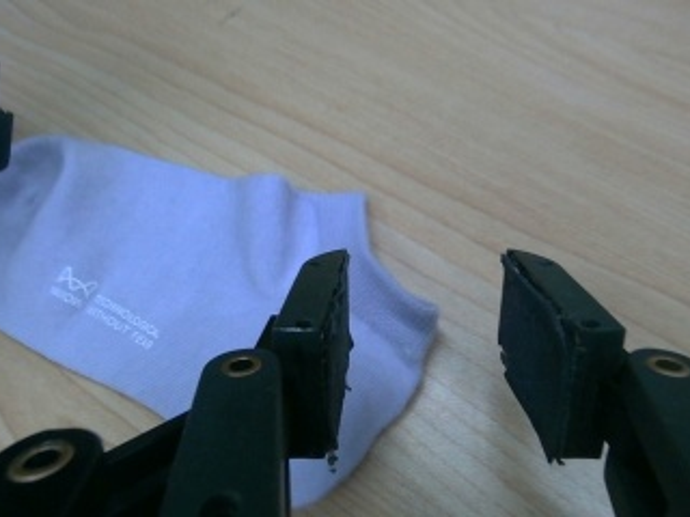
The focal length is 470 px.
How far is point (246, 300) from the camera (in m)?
0.146
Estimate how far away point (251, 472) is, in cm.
5.1
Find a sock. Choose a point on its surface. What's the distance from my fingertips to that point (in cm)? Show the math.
Where the fingertips would meet: pixel (424, 285), depth: about 11.2 cm
Sock: pixel (132, 255), depth: about 16.3 cm
Forward = object depth - fingertip depth = 16.3 - 11.2 = 5.1 cm
Right of the fingertips: about -9.8 cm
Down from the fingertips: about -0.7 cm
Total distance = sqrt(forward^2 + right^2 + down^2) = sqrt(5.1^2 + (-9.8)^2 + (-0.7)^2) = 11.1 cm
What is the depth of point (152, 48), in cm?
23.3
